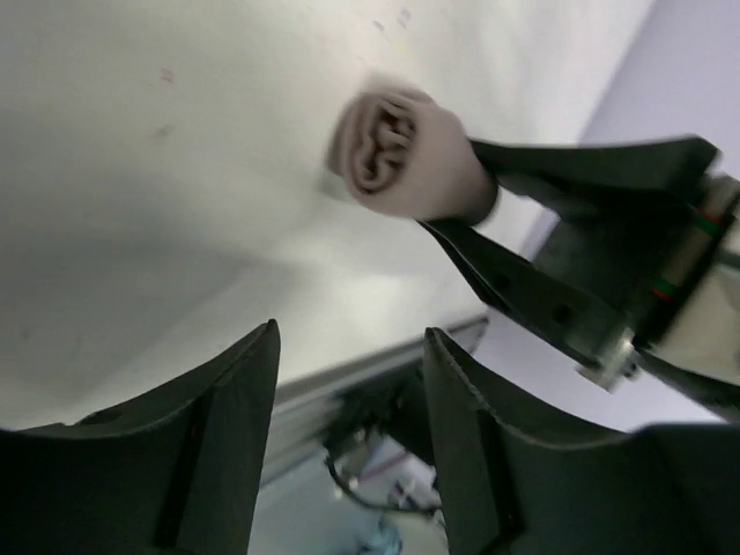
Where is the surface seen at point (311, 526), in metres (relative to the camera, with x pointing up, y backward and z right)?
(-0.233, -0.425, -0.054)

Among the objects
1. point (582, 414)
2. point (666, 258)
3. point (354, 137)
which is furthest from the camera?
point (582, 414)

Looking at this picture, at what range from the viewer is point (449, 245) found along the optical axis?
230 millimetres

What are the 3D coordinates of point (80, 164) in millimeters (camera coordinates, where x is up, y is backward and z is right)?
(27, -106, -68)

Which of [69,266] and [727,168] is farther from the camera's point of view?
[727,168]

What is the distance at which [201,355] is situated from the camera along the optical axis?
17.8 centimetres

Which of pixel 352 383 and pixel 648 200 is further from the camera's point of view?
pixel 352 383

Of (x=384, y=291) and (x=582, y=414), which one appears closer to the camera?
(x=384, y=291)

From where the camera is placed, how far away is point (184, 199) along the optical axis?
0.135m

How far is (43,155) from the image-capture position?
0.099 metres

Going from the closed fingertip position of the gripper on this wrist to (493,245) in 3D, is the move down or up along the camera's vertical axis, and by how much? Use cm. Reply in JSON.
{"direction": "up", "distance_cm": 3.2}

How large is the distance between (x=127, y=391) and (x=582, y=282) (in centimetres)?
17.2

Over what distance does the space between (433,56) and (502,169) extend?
0.061 m

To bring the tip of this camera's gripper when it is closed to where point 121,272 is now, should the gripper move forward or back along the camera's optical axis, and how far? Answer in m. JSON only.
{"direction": "back", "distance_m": 0.019}

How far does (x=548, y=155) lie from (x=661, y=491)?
0.170 metres

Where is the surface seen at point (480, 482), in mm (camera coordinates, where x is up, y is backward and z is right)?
(-34, -75, 19)

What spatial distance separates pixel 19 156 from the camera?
3.75 inches

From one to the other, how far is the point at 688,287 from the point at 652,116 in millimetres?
522

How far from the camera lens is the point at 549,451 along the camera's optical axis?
0.047 metres

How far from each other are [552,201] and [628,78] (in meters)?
0.484

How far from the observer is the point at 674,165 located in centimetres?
14.0

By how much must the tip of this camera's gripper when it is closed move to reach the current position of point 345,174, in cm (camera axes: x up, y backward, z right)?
(6.0, -3.3, -0.3)

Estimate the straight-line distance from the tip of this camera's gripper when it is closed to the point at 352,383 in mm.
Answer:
182

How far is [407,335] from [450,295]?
0.247 ft

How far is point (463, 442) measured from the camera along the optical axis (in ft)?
0.296

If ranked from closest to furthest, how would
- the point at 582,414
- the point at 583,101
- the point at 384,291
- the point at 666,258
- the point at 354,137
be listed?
the point at 666,258 → the point at 354,137 → the point at 384,291 → the point at 583,101 → the point at 582,414

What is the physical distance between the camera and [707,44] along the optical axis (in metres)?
0.529
